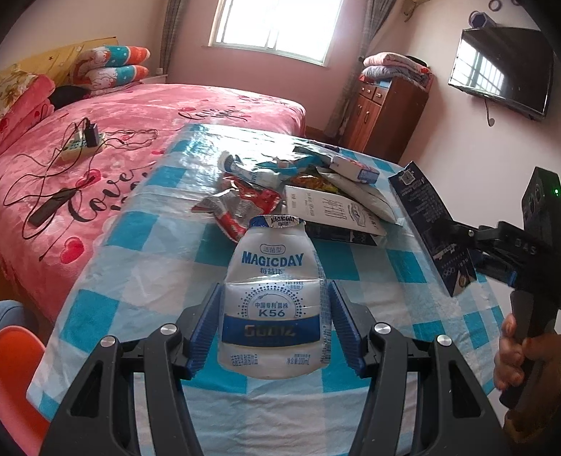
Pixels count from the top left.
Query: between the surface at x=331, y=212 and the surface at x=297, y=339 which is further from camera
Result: surface at x=331, y=212
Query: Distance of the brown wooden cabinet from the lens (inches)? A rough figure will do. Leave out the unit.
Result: 50
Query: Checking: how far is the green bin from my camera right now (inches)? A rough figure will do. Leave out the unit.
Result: Not in this picture
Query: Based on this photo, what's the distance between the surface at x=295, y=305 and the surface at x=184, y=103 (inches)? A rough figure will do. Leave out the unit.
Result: 46
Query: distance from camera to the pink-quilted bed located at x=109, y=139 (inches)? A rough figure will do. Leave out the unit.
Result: 21
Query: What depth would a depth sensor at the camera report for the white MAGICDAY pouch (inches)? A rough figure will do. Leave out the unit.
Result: 4
